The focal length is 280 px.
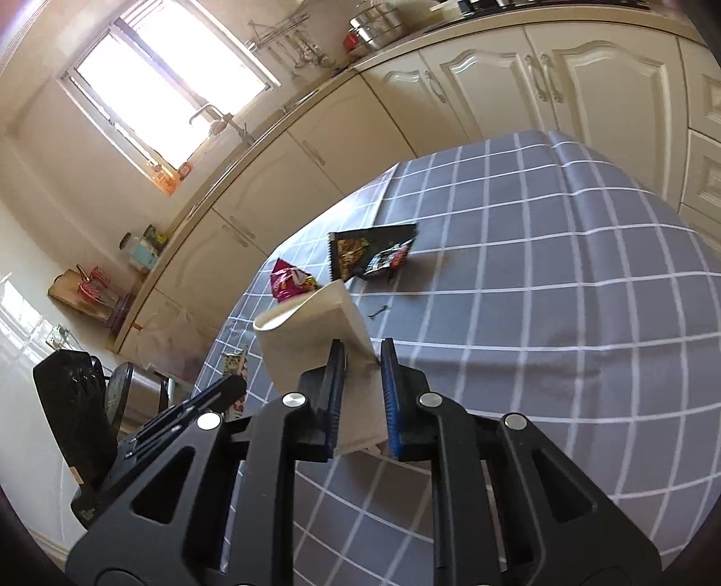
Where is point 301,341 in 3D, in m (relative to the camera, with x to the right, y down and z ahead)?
(-0.028, 0.030, 0.125)

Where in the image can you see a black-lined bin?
(76,406)

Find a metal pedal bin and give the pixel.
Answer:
(130,397)

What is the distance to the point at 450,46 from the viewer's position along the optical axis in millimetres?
582

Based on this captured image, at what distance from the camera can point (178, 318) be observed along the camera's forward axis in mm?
993

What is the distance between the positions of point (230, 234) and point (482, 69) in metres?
1.090

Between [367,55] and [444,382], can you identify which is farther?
[367,55]

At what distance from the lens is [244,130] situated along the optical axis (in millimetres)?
1239

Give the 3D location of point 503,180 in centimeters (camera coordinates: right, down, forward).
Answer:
(12.1, -8.4, 20.7)

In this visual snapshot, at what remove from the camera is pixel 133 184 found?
1.129m

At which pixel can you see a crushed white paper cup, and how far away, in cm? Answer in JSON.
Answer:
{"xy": [311, 334], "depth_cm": 12.4}

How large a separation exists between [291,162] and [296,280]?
0.948 metres

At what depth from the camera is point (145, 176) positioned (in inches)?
46.08

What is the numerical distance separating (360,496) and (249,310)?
272 mm

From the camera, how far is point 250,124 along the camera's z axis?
135.6 cm

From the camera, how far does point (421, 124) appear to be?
1066mm

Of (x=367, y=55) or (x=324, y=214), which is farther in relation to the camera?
(x=367, y=55)

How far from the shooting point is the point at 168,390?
2.202 ft

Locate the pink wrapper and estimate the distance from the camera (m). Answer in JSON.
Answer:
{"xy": [288, 282], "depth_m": 0.258}

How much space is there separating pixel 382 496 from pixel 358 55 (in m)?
1.919

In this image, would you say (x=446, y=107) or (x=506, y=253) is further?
(x=446, y=107)

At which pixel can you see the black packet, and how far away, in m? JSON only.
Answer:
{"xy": [371, 253], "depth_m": 0.232}
